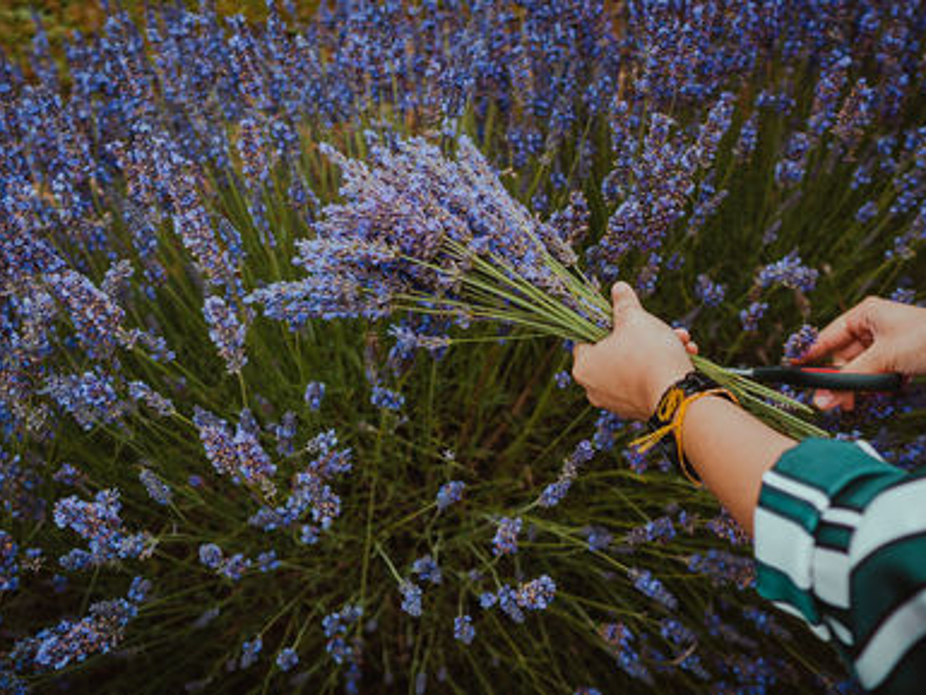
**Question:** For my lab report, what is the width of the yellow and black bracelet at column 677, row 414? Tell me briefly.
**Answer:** Somewhere near 6.0 cm.

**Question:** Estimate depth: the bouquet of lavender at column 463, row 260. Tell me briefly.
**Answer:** About 60.6 cm from the camera.

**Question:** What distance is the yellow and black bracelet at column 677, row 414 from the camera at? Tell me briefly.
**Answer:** About 49.1 cm from the camera.

